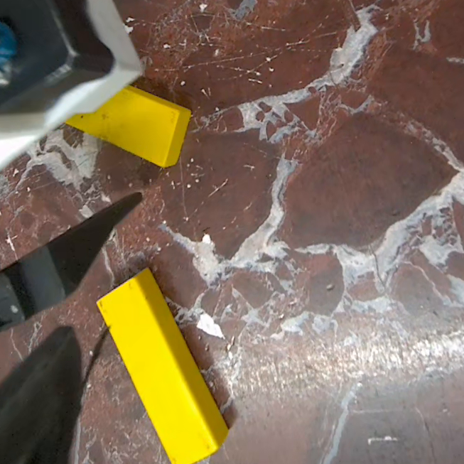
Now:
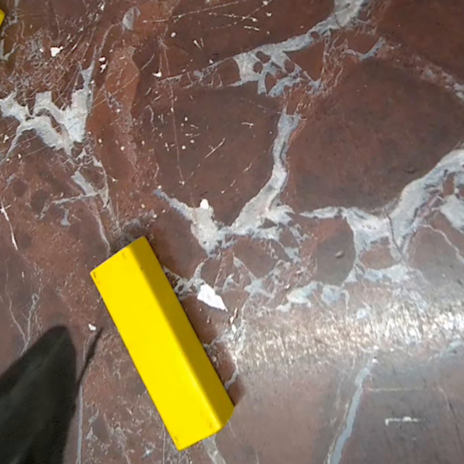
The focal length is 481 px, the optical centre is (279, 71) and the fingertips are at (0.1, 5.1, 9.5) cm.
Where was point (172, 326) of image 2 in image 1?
[173, 352]
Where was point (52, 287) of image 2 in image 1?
[55, 315]
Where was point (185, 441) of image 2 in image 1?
[181, 463]
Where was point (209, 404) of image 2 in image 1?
[206, 426]
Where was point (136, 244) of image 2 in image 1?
[141, 275]
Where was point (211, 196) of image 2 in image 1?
[213, 231]
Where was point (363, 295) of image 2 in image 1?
[350, 324]
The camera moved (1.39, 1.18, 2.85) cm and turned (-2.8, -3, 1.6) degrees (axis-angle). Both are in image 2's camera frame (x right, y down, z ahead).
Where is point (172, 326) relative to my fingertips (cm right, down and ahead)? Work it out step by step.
Same point in image 1: (173, 352)
Lens distortion: small
Without the rotation = (173, 352) rotated by (2.8, 3, -1.6) degrees = (209, 321)
Parallax in x = 209 - 172 = 37 px
Pixels from centre = 209 - 279 = -70 px
Depth = (focal length * move right - pixels from centre * move ahead) / parallax = (481 * 1.39 - (-70) * 2.85) / 37 = (668.59 - (-199.5)) / 37 = 868.09 / 37 = 23.5 cm
Right of the camera ~ -5.2 cm
Down from the camera ~ 11.7 cm
Offset = (right, down, depth) - fingertips = (-5.2, 11.7, 23.5) - (0.1, 5.1, 9.5) = (-5.3, 6.6, 14.0) cm
Would the fingertips close on that exact spot? no
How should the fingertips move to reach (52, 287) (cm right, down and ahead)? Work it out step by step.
Same point in image 1: (55, 315)
Lens distortion: small
Without the rotation = (55, 315) rotated by (2.8, 3, -1.6) degrees = (96, 287)
Parallax in x = 96 - 52 = 44 px
Pixels from centre = 96 - 279 = -183 px
Depth = (focal length * move right - pixels from centre * move ahead) / parallax = (481 * 1.39 - (-183) * 2.85) / 44 = (668.59 - (-521.55)) / 44 = 1190.14 / 44 = 27.0 cm
Right of the camera ~ -12.7 cm
Down from the camera ~ 11.3 cm
Offset = (right, down, depth) - fingertips = (-12.7, 11.3, 27.0) - (0.1, 5.1, 9.5) = (-12.8, 6.2, 17.5) cm
Would the fingertips close on that exact spot? no
